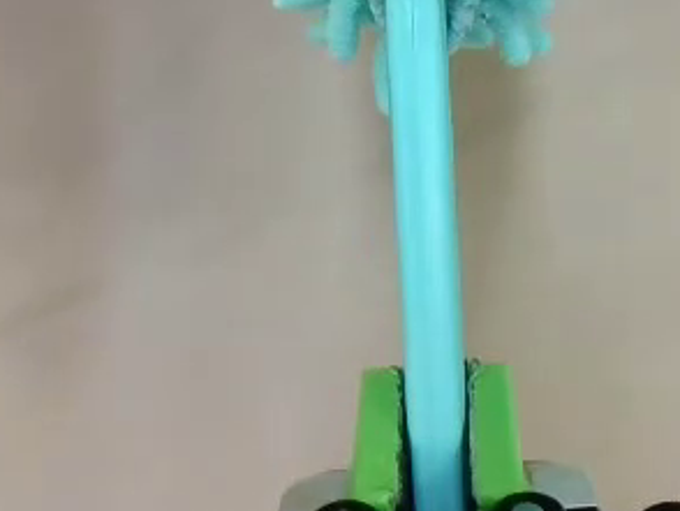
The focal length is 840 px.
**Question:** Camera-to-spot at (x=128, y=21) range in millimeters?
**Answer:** 395 mm

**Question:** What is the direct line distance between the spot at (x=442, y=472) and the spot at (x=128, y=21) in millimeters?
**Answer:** 325 mm

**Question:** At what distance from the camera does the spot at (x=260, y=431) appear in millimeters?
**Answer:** 379 mm

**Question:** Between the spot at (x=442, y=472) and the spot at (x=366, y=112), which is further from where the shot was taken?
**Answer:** the spot at (x=366, y=112)

